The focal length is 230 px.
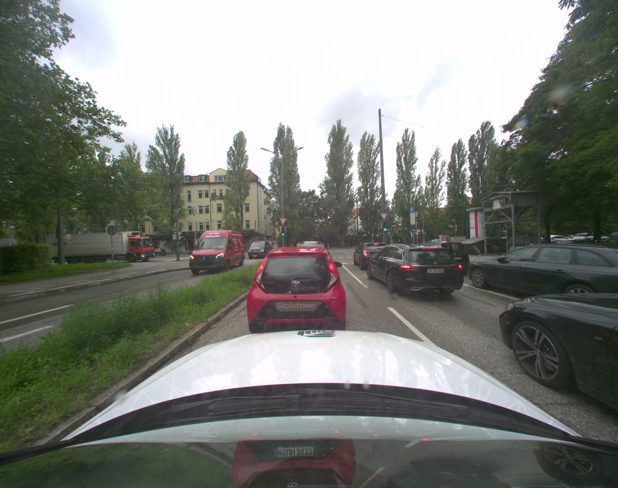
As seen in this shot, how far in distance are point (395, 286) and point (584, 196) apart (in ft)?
44.3

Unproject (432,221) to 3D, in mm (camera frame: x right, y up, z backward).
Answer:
(30267, 5316, -58669)

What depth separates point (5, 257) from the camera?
13.8 m

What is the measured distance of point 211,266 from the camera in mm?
12816

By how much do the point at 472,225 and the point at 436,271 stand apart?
22.2 m

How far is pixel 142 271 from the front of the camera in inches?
580

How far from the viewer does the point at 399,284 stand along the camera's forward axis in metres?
6.17

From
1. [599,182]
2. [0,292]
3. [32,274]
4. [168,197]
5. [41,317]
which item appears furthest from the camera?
[168,197]

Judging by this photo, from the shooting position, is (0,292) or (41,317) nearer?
(41,317)

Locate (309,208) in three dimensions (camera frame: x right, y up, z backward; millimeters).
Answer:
(-1263, 10811, -75011)

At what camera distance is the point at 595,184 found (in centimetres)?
1132

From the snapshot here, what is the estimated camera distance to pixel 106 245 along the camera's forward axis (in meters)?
27.1

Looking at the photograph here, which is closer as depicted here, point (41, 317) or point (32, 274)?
point (41, 317)

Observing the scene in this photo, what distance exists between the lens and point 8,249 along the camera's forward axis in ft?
45.1

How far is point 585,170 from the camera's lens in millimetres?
11528

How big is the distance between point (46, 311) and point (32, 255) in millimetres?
14330

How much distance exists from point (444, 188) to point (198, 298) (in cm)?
6542

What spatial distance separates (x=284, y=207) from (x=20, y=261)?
3857 centimetres

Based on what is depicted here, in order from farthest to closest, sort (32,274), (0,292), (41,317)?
(32,274) → (0,292) → (41,317)

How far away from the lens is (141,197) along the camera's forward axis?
1393cm

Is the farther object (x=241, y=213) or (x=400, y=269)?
(x=241, y=213)

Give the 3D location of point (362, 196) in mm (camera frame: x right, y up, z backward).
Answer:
(10540, 9884, -49765)

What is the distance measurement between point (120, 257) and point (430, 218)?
216 feet
